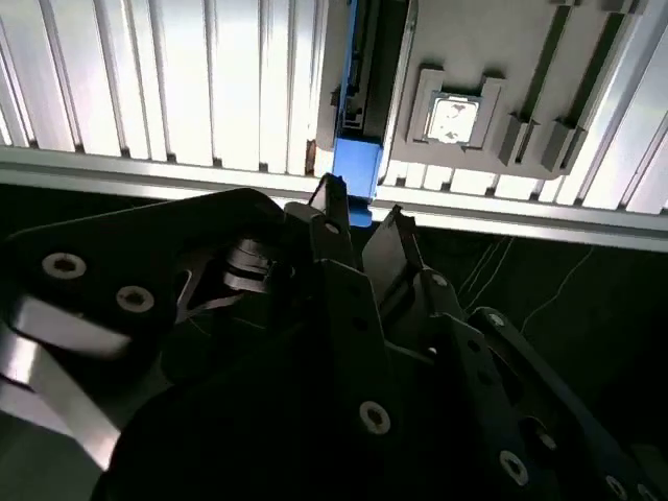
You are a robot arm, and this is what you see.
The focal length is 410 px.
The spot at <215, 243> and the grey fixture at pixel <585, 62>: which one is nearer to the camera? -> The spot at <215, 243>.
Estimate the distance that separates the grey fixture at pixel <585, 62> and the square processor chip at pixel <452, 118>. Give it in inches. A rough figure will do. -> 4 inches.
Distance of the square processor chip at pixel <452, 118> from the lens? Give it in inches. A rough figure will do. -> 12 inches.
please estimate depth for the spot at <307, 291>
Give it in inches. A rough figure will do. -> 4 inches.
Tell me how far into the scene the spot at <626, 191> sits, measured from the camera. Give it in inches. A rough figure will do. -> 14 inches.
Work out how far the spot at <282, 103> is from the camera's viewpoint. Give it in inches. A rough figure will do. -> 13 inches.
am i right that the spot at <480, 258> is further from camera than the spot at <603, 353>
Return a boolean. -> False
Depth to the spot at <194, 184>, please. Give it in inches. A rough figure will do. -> 14 inches.
